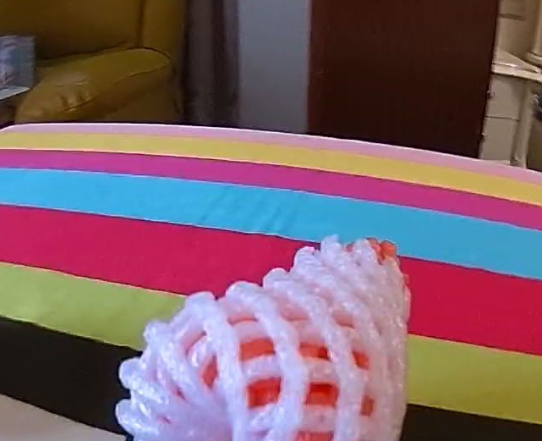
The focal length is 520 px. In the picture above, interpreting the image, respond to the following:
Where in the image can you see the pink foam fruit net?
(271, 440)

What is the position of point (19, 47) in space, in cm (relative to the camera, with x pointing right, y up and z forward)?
(-66.6, 49.2, 125.0)

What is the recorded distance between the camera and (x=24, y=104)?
980mm

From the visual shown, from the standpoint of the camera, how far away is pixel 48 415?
178mm

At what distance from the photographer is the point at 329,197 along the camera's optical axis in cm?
33.9

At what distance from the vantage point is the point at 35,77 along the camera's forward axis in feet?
4.360

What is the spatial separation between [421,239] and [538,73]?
147.5cm

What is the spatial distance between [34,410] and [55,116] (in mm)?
876

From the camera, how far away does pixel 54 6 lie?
137.9 cm

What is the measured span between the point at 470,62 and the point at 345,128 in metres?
0.210

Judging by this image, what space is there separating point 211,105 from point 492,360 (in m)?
1.645

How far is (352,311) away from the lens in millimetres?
89

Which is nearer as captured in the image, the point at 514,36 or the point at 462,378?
the point at 462,378

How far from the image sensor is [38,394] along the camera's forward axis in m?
0.187

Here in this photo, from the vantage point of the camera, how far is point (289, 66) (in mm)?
1527

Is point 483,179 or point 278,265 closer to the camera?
point 278,265

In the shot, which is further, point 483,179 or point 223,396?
point 483,179

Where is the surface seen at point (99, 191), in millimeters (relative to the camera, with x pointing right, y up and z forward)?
(-121, 23, 357)
